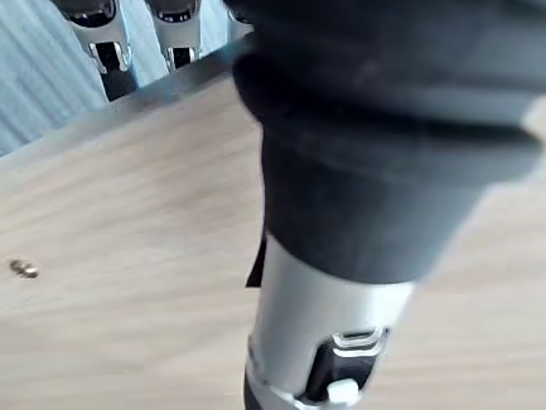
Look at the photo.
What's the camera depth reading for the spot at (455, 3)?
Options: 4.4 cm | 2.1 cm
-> 4.4 cm
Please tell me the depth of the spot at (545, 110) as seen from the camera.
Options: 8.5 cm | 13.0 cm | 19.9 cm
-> 13.0 cm
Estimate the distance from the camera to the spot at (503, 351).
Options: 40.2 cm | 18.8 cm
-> 18.8 cm
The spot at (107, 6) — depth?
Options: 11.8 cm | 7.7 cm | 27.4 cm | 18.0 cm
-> 11.8 cm
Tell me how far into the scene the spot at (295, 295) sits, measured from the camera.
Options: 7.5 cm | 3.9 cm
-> 7.5 cm
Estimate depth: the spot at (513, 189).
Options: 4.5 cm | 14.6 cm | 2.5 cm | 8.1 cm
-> 14.6 cm
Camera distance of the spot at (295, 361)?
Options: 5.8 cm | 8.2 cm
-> 8.2 cm
